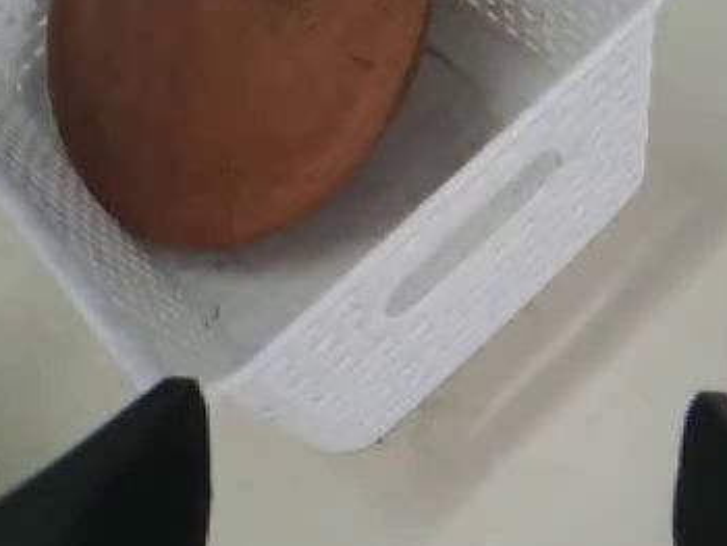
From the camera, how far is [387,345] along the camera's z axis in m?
0.244

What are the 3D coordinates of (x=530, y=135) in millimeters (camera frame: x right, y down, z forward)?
(36, -30, 218)

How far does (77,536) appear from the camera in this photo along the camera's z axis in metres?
0.087

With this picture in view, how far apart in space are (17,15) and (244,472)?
0.586 feet

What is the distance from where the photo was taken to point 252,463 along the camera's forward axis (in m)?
0.290

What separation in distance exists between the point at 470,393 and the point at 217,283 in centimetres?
8.7

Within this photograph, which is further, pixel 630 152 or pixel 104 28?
pixel 104 28

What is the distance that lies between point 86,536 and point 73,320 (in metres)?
0.249

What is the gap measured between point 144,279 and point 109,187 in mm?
41

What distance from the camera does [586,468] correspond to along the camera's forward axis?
26.2cm

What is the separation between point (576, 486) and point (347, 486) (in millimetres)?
61

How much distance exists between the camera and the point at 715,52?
298 millimetres

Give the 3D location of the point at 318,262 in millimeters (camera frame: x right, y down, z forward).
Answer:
(-13, -3, 308)

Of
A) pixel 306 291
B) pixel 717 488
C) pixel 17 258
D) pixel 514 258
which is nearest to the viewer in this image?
pixel 717 488

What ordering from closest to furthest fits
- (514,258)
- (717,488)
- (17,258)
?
1. (717,488)
2. (514,258)
3. (17,258)

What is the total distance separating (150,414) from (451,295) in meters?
0.151

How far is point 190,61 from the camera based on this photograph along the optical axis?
0.307 metres

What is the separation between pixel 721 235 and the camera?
27.5cm

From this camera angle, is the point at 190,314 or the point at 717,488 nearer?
the point at 717,488

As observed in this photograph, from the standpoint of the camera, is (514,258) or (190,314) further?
(190,314)

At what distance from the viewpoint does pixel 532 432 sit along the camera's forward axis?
0.270 m

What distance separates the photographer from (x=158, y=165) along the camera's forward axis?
1.012 ft

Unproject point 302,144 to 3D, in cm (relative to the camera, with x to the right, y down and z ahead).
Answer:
(-1.7, -3.6, 28.7)
